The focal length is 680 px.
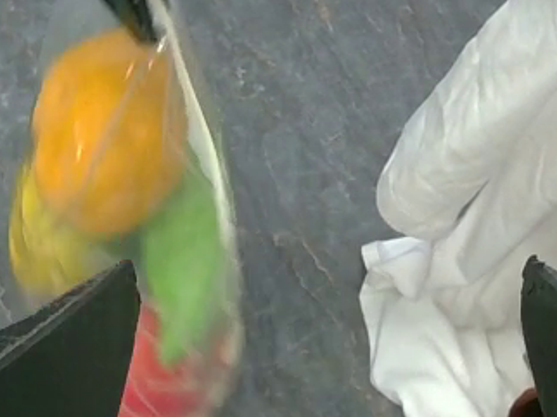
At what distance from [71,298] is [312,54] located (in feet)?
1.932

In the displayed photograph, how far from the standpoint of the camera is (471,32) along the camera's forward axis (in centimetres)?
74.2

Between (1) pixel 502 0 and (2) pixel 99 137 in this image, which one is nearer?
(2) pixel 99 137

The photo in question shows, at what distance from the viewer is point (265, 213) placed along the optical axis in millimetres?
596

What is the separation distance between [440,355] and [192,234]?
0.330 m

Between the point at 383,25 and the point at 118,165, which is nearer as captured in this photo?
the point at 118,165

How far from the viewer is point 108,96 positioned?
0.881 ft

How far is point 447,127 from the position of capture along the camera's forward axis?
379 mm

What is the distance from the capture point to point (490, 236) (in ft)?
1.491

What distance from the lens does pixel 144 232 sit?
275 millimetres

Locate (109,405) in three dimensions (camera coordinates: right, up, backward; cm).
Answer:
(-3.2, -3.8, -13.3)

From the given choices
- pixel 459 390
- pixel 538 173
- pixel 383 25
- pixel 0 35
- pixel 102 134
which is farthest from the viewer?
pixel 383 25

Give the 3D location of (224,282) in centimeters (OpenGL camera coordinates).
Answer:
(-2.2, -3.1, -28.6)

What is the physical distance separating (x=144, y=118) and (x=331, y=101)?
0.415m

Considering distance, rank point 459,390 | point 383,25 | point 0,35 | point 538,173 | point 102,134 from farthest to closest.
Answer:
1. point 383,25
2. point 0,35
3. point 459,390
4. point 538,173
5. point 102,134

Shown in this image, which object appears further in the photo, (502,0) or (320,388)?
(502,0)

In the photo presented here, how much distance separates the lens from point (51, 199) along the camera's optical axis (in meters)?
0.282

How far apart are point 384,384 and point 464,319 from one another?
0.091 metres

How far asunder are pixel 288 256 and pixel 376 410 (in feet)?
0.477

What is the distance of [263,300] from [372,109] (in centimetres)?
22.9

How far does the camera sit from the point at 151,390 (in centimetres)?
28.9

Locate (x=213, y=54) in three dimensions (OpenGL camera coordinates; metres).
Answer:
(-0.062, 0.150, -0.661)

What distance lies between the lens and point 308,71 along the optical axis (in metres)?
0.673
